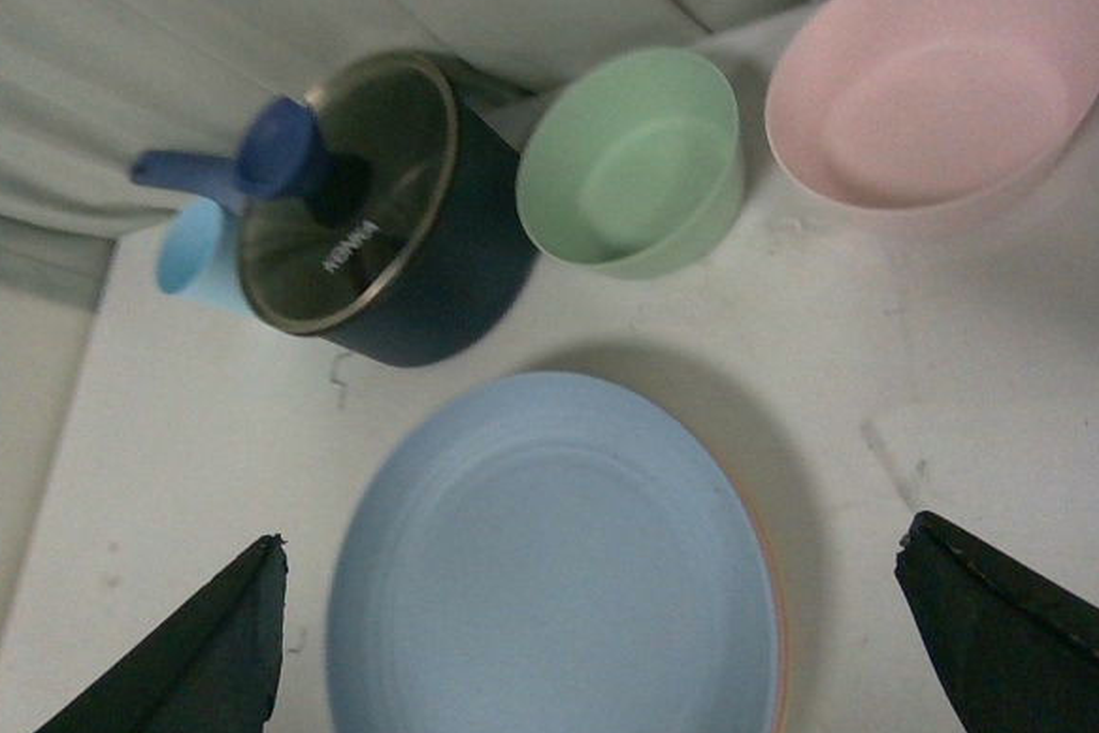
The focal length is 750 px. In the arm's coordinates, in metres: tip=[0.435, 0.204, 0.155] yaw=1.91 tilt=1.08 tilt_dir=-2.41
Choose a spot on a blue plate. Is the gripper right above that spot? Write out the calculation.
Blue plate: pixel (557, 609)
Spot straight below the gripper: (889, 649)
Error right in the image: about -0.136 m
Error up in the image: about 0.021 m
Image right, in the arm's axes = (cos(yaw), sin(yaw)) = (cos(1.91), sin(1.91)) = (-0.333, 0.943)
Image up, in the arm's axes = (-sin(yaw), cos(yaw)) = (-0.943, -0.333)
Move = error right * image right + error up * image up = -0.136 * (-0.333, 0.943) + 0.021 * (-0.943, -0.333) = (0.025, -0.135) m
Target = tip + move = (0.435, 0.204) + (0.025, -0.135) = (0.460, 0.069) m
Distance to move = sqrt(0.025^2 + (-0.135)^2) = 0.137 m
Lined up (within 0.02 m)? 0.137 >= 0.02, so no
